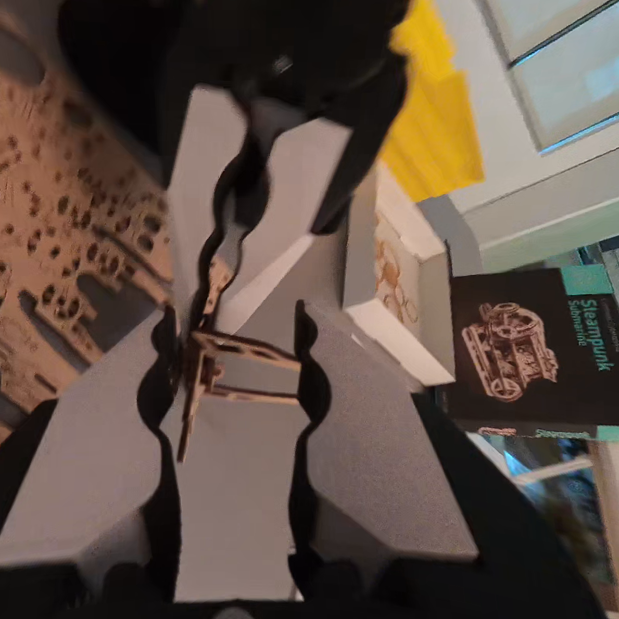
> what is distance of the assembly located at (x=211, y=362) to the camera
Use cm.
The depth is 17.2 centimetres.
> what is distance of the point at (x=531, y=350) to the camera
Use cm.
The depth is 48.1 centimetres.
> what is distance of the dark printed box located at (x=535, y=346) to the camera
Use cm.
The depth is 48.3 centimetres.
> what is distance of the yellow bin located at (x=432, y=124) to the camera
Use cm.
The depth is 44.7 centimetres.
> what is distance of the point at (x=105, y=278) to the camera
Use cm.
The depth is 19.3 centimetres.
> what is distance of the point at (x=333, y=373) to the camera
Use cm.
The depth is 10.2 centimetres.
